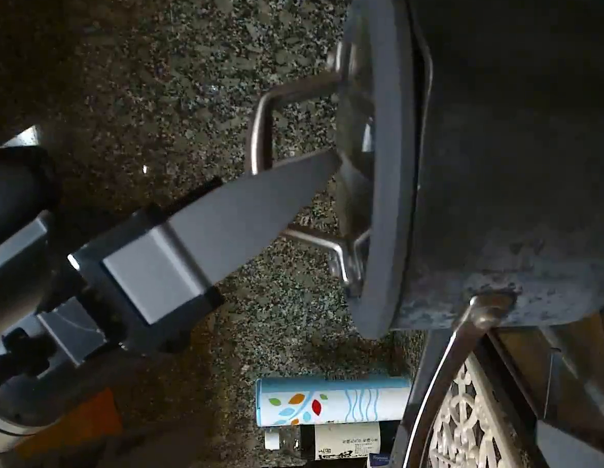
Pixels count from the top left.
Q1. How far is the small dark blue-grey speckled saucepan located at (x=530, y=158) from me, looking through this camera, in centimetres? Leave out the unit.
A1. 14.4

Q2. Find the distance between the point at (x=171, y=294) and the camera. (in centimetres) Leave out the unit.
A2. 15.9

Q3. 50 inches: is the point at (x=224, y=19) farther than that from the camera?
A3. No

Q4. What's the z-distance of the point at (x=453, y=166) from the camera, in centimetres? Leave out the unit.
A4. 14.4

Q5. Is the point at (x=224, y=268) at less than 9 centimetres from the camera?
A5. No

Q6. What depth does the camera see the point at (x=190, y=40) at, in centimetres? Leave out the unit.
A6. 59.2

